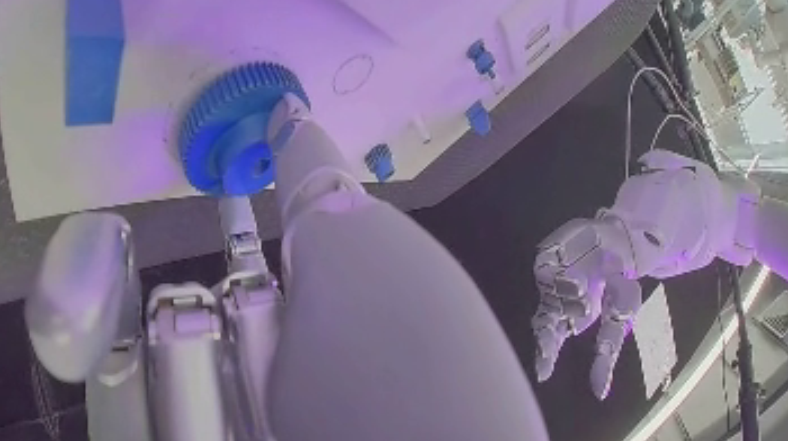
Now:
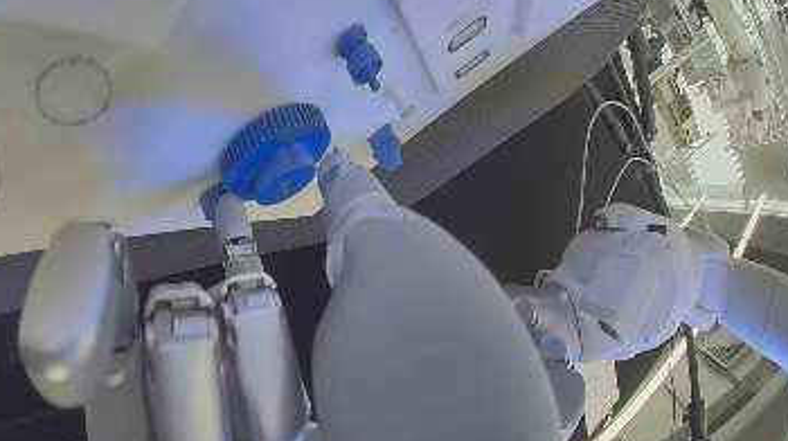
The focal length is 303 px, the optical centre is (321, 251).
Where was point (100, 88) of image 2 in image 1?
[361, 72]
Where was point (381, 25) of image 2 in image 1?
[492, 39]
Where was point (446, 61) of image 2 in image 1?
[523, 55]
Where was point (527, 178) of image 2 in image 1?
[582, 144]
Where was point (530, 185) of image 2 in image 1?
[584, 150]
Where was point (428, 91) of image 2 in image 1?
[510, 75]
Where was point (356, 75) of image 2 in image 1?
[481, 70]
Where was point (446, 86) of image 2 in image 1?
[521, 71]
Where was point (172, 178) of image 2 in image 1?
[359, 138]
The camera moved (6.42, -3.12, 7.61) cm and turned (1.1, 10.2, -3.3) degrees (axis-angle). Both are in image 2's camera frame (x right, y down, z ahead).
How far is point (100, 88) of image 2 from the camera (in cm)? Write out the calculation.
Match in image 1: (361, 72)
Lens distortion: too large to triangulate
Depth by eye: about 7.1 cm
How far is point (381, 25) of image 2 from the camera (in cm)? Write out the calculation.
Match in image 1: (492, 39)
Lens distortion: too large to triangulate
Depth by eye: about 11.3 cm
